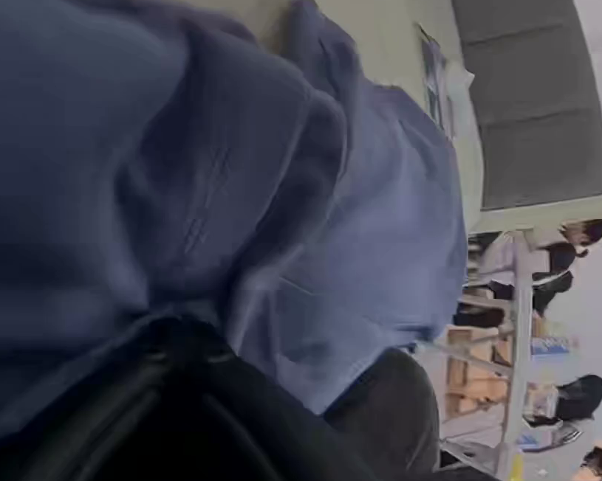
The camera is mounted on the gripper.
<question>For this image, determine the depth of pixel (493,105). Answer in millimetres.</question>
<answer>That's 742 millimetres.</answer>
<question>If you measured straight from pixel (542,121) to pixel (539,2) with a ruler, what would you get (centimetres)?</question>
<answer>approx 23.0 centimetres</answer>
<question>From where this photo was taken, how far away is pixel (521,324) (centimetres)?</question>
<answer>88.0 centimetres from the camera.</answer>
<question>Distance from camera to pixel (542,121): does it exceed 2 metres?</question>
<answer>Nope</answer>
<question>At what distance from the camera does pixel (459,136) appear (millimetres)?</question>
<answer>The camera is 679 millimetres from pixel (459,136).</answer>
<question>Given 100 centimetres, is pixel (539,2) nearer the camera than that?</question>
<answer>Yep</answer>
